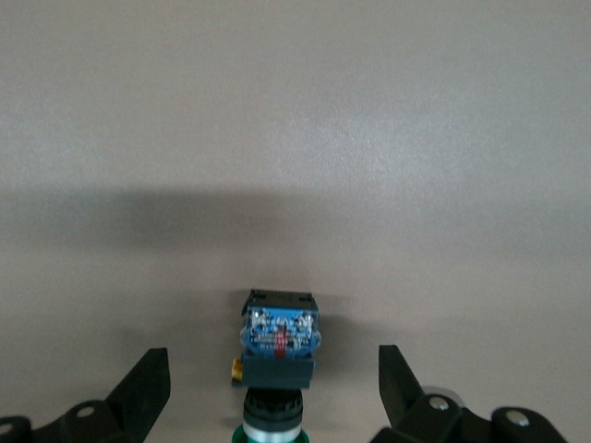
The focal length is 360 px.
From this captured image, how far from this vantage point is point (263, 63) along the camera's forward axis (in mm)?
168

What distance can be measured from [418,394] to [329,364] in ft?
0.258

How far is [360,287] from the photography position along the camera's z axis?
0.181m

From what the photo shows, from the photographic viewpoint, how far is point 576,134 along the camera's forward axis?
6.86 inches

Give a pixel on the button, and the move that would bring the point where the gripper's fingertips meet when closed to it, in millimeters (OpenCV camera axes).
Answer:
(278,354), offset (2, -1, -6)

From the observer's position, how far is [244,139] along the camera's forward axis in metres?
0.172

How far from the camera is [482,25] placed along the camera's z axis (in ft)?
0.549

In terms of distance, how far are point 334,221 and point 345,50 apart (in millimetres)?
82

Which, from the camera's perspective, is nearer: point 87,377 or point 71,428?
point 71,428

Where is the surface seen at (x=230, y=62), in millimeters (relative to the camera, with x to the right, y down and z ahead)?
(-32, -76, 167)

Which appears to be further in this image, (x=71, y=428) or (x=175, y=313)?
(x=175, y=313)

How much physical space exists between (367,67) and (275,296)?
118 millimetres

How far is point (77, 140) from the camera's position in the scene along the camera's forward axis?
0.170 meters

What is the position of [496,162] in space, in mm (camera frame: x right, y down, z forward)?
(98, -30, 175)

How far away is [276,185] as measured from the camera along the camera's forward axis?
0.174m

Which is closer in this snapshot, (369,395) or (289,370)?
(289,370)

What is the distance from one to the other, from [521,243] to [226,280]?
5.92 inches

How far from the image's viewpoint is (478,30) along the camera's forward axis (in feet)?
0.550
